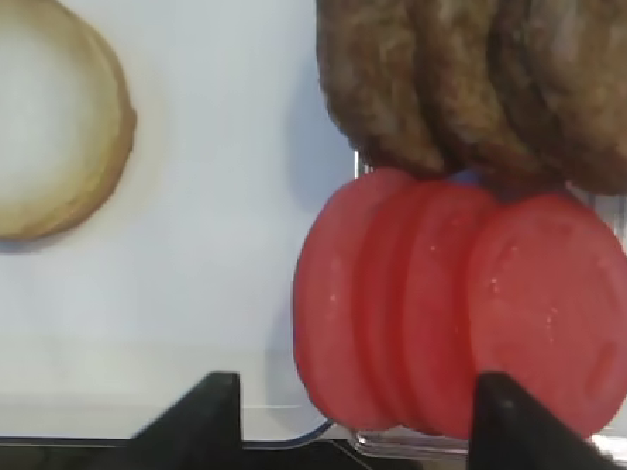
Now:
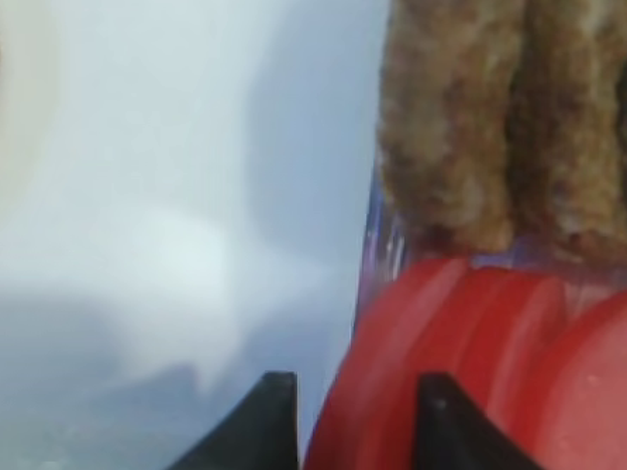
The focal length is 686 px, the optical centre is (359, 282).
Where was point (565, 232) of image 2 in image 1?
[467, 145]
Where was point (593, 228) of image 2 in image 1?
[485, 139]
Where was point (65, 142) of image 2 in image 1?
[176, 164]
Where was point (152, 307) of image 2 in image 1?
[234, 262]
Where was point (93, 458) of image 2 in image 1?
[203, 368]
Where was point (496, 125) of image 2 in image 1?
[403, 81]
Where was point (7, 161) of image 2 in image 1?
[144, 180]
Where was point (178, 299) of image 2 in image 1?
[249, 254]
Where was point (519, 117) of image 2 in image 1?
[419, 76]
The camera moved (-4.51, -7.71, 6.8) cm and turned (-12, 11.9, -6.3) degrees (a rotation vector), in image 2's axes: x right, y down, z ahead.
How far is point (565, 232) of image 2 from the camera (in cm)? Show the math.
Match in image 1: (467, 145)
Lens distortion: small
Without the rotation = (467, 145) rotated by (12, -11.9, 6.3) degrees = (349, -5)
Disparity in y = -5 - 232 = -237 px
Pixels from centre = -5 - 282 = -287 px
Depth = (focal length * move down - pixels from centre * move ahead) / disparity = (686 * (-7.71) - (-287) * 6.8) / (-237) = (-5289.06 - (-1951.6)) / (-237) = -3337.46 / (-237) = 14.1 cm
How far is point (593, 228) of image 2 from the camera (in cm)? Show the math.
Match in image 1: (485, 139)
Lens distortion: small
Without the rotation = (485, 139) rotated by (12, -11.9, 6.3) degrees = (368, -8)
Disparity in y = -8 - 228 = -236 px
Pixels from centre = -8 - 282 = -290 px
Depth = (focal length * move down - pixels from centre * move ahead) / disparity = (686 * (-7.71) - (-290) * 6.8) / (-236) = (-5289.06 - (-1972)) / (-236) = -3317.06 / (-236) = 14.1 cm
